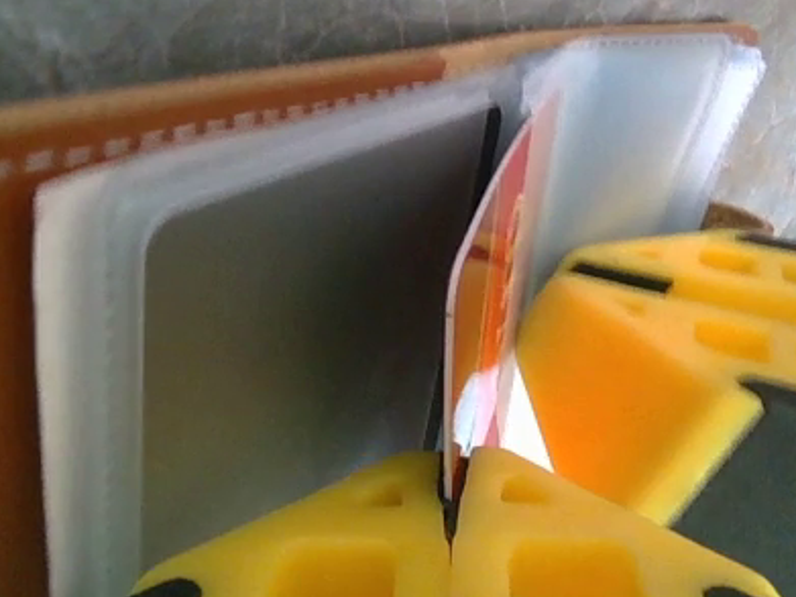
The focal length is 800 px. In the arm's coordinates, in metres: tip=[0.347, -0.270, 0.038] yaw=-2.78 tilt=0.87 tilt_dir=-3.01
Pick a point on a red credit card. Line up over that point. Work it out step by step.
Red credit card: pixel (491, 267)
Spot straight below the gripper: (349, 419)
Error right in the picture ≈ 0.018 m
Error up in the picture ≈ 0.018 m
Picture right, in the arm's axes = (cos(yaw), sin(yaw)) = (cos(-2.78), sin(-2.78)) = (-0.935, -0.354)
Picture up, in the arm's axes = (-sin(yaw), cos(yaw)) = (0.354, -0.935)
Move = error right · picture right + error up · picture up = 0.018 · (-0.935, -0.354) + 0.018 · (0.354, -0.935) = (-0.010, -0.023) m
New position = tip + move = (0.347, -0.270) + (-0.010, -0.023) = (0.337, -0.293) m
Length of the move = √((-0.010)² + (-0.023)²) = 0.025 m
Lined up before moving (within 0.02 m)? 0.025 ≥ 0.02, so no
